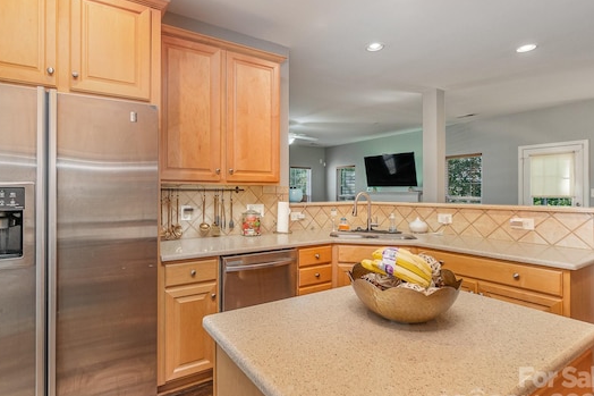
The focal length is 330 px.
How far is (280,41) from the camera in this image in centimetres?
281

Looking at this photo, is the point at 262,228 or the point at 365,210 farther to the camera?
the point at 365,210

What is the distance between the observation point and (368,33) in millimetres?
2743

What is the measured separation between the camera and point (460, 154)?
6.77 metres

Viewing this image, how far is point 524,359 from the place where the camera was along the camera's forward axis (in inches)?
31.7

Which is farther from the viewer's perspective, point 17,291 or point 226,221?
point 226,221

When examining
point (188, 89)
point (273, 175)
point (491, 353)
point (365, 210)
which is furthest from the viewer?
point (365, 210)

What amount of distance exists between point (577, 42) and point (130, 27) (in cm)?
361

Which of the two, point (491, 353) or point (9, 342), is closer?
point (491, 353)

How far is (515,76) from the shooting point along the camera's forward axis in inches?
155

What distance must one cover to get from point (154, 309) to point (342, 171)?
8.25 m

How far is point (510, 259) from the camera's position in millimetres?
2122

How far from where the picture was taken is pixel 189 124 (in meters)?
2.27

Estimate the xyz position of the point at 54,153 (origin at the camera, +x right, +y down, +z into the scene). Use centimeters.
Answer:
(-115, -21, 148)

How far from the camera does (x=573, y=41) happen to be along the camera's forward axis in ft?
9.86

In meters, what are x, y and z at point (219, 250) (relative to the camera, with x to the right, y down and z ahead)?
(-0.51, 0.33, 2.09)

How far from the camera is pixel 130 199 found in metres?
1.69

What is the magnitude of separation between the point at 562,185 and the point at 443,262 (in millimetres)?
4304

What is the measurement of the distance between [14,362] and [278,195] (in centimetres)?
206

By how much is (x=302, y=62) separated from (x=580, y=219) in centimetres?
259

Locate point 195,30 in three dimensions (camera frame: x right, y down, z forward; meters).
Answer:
(-0.77, -1.27, 2.42)

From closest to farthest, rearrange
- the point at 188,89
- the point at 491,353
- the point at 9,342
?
1. the point at 491,353
2. the point at 9,342
3. the point at 188,89

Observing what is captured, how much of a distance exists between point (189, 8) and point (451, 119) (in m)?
5.43
